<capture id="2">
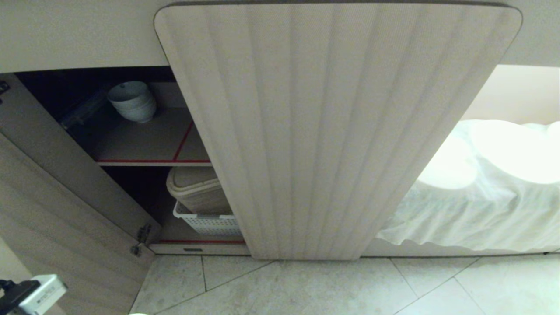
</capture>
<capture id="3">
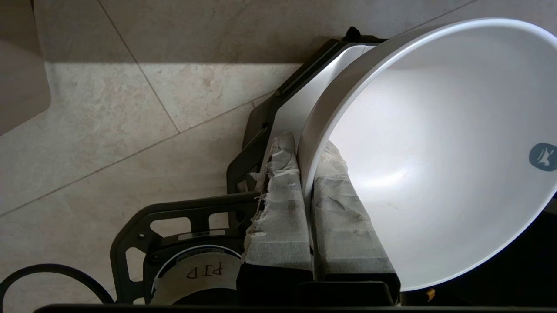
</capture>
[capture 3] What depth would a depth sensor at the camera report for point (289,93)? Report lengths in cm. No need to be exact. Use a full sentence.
Relative to the camera, point (289,93) sits at a depth of 44 centimetres.
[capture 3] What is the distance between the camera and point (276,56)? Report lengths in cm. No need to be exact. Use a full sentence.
The camera's distance to point (276,56) comes out to 63 centimetres.
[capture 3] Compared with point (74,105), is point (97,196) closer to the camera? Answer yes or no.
No.
